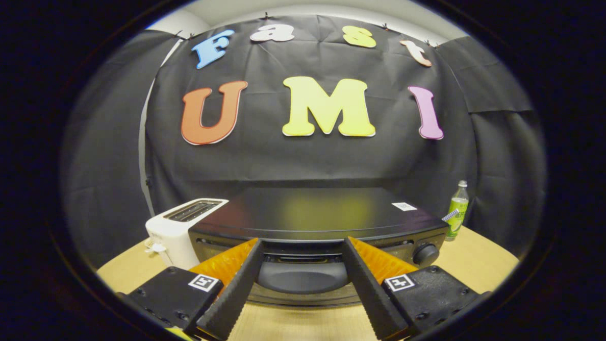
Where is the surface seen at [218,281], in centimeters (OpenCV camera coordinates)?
(-4.6, 6.6, 6.1)

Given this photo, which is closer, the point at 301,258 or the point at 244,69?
the point at 301,258

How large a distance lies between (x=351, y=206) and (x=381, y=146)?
0.423 m

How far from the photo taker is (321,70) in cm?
60.6

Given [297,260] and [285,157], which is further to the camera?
[285,157]

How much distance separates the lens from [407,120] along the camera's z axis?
56.5cm

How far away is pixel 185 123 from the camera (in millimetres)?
544

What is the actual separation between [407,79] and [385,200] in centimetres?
78.0

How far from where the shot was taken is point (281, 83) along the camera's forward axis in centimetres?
58.9

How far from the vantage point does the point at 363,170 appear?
54.8cm

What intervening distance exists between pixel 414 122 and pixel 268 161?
24.27 inches

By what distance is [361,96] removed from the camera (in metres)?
0.592

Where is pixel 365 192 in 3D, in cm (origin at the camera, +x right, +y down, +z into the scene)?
(12.6, 4.9, 31.8)

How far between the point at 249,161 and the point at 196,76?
23.79 inches

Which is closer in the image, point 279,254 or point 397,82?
point 279,254

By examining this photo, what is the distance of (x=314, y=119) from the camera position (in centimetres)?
57.4

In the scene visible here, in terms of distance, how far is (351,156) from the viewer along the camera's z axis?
55.6 centimetres

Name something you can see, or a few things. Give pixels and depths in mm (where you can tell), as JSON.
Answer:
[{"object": "door handle", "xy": [303, 276]}, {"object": "round control knob", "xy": [425, 254], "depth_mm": 132}, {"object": "toaster oven", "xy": [322, 231], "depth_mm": 163}, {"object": "wooden table", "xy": [484, 262]}, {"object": "green bottle", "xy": [457, 210]}, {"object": "white slot toaster", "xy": [178, 228], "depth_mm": 196}]
